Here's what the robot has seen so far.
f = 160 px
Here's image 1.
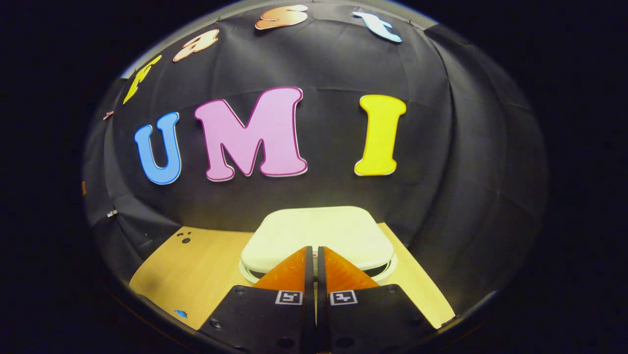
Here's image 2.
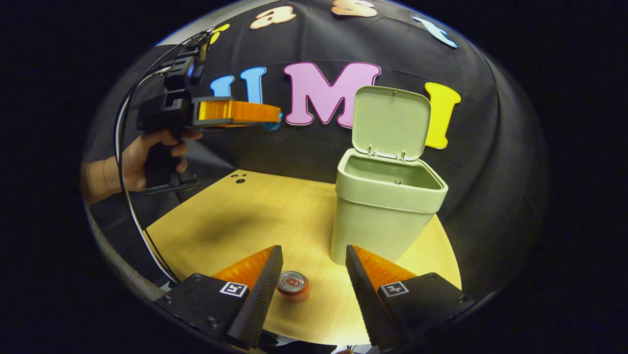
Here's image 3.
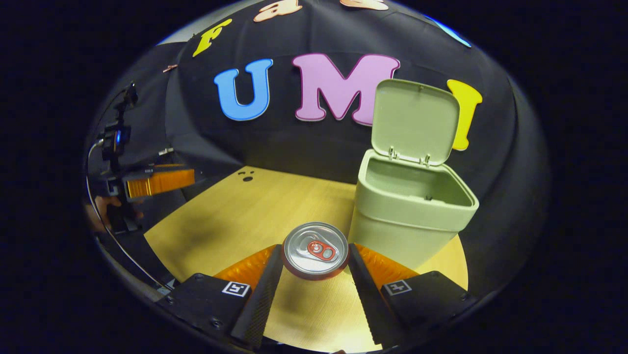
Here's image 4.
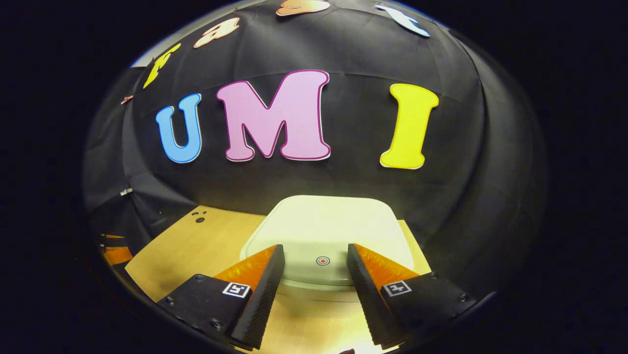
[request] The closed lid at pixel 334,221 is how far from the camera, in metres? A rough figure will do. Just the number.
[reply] 0.22
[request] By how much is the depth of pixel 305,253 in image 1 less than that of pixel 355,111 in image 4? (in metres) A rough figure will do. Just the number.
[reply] 0.23
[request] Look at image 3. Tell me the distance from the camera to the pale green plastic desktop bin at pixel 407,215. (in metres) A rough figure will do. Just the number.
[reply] 0.17
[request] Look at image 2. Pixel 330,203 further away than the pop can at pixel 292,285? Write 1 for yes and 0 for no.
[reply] 1
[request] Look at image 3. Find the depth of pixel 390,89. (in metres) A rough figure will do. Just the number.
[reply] 0.23
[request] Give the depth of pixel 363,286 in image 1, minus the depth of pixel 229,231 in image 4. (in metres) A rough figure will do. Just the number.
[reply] -0.48
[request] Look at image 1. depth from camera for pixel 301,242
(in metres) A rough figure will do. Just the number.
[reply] 0.19
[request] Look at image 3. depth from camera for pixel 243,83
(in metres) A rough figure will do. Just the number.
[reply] 0.46
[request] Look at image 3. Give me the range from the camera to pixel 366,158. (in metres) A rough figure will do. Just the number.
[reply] 0.29
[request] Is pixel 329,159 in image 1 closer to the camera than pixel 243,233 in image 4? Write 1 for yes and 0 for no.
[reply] 1
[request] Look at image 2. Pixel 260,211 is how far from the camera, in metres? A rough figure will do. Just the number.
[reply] 0.55
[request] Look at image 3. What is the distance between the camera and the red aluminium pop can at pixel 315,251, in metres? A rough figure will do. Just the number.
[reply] 0.12
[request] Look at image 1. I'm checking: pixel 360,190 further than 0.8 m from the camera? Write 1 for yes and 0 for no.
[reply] 0
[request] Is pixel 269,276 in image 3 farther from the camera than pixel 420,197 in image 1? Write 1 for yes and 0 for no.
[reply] 0
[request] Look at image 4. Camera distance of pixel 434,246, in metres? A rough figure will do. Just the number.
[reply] 0.51
